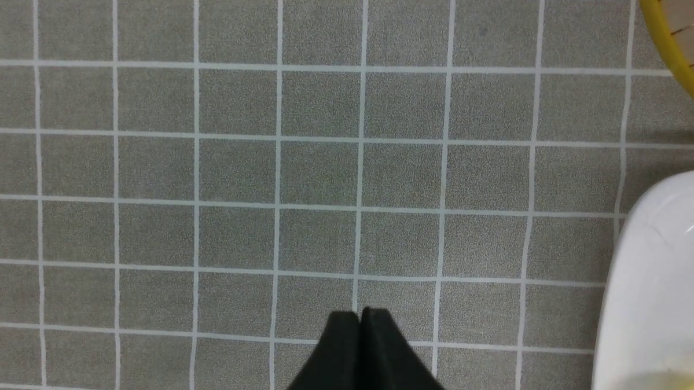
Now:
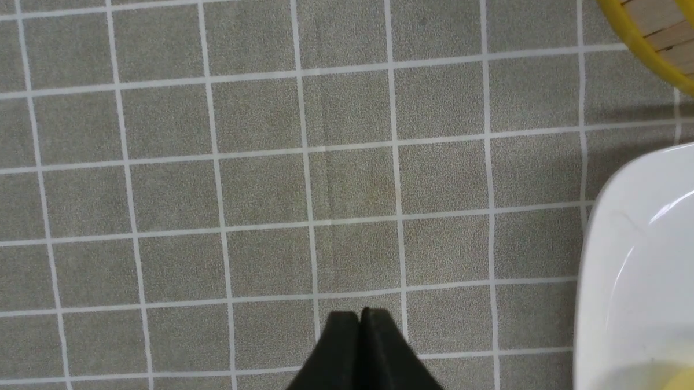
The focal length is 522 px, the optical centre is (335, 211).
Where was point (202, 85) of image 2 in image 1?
[274, 72]
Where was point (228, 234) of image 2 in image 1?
[281, 210]
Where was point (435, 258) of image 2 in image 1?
[472, 253]
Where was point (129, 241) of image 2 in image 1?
[191, 207]
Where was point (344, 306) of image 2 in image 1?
[381, 288]
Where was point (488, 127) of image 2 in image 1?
[534, 135]
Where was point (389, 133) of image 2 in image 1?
[441, 132]
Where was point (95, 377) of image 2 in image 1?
[143, 331]
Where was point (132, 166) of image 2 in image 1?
[201, 140]
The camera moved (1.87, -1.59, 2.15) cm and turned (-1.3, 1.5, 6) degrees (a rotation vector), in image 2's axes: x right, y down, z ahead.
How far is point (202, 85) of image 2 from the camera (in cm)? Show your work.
Match in image 1: (274, 72)
Lens distortion: small
Corrected for the turn = (274, 72) rotated by (1.3, -1.5, -6) degrees = (245, 67)
Disparity in x = 245 - 202 = 43 px
Pixels from centre = 245 - 335 = -90 px
Depth = (focal length * move right - pixels from centre * move ahead) / disparity = (522 * 1.87 - (-90) * 2.15) / 43 = (976.14 - (-193.5)) / 43 = 1169.64 / 43 = 27.2 cm
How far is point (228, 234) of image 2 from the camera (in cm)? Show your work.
Match in image 1: (281, 210)
Lens distortion: small
Corrected for the turn = (281, 210) rotated by (1.3, -1.5, -6) degrees = (267, 205)
Disparity in x = 267 - 228 = 39 px
Pixels from centre = 267 - 335 = -68 px
Depth = (focal length * move right - pixels from centre * move ahead) / disparity = (522 * 1.87 - (-68) * 2.15) / 39 = (976.14 - (-146.2)) / 39 = 1122.34 / 39 = 28.8 cm
